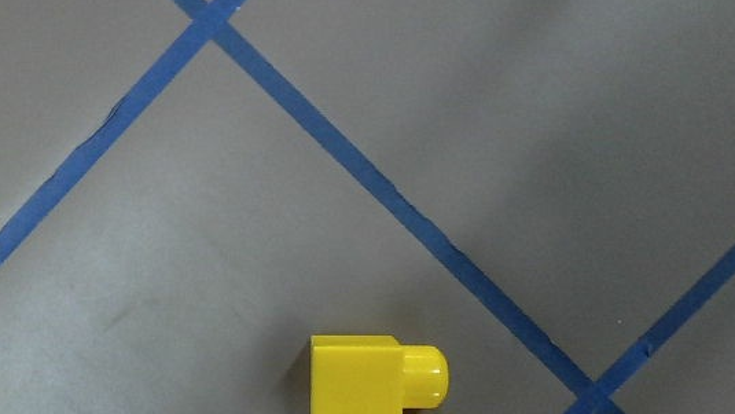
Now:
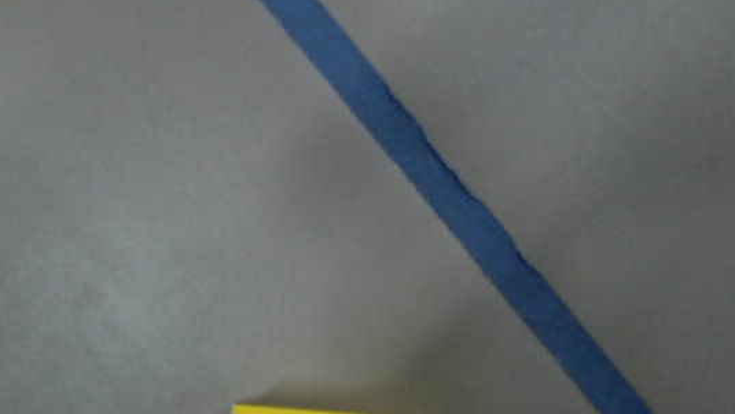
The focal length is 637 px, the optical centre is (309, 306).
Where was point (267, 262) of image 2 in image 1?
[321, 260]
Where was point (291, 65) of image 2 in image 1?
[326, 160]
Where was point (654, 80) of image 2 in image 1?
[514, 148]
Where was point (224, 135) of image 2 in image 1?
[295, 199]
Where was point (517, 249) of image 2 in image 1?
[450, 242]
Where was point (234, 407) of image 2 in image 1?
[312, 337]
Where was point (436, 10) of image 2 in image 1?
[396, 125]
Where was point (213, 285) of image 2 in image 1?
[295, 275]
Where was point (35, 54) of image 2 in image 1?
[199, 168]
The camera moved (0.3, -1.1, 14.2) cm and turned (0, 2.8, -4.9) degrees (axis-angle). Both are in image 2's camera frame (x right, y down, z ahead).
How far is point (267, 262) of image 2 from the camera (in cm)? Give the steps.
Match in image 1: (321, 260)
Lens distortion: small
Without the rotation = (321, 260) rotated by (0, -2.8, 4.9) degrees = (294, 260)
Parallax in x = 294 − 267 = 27 px
Pixels from centre = 294 − 309 = -15 px
Depth = (focal length × move right − pixels from centre × move ahead) ÷ parallax = (637 × 0.3 − (-15) × 14.2) ÷ 27 = (191.1 − (-213)) ÷ 27 = 404.1 ÷ 27 = 15.0 cm
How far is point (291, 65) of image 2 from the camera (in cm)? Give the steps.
Match in image 1: (326, 160)
Lens distortion: small
Without the rotation = (326, 160) rotated by (0, -2.8, 4.9) degrees = (307, 161)
Parallax in y = 161 − 65 = 96 px
Pixels from centre = 161 − 306 = -145 px
Depth = (focal length × move down − pixels from centre × move ahead) ÷ parallax = (637 × (-1.1) − (-145) × 14.2) ÷ 96 = (-700.7 − (-2059)) ÷ 96 = 1358.3 ÷ 96 = 14.1 cm
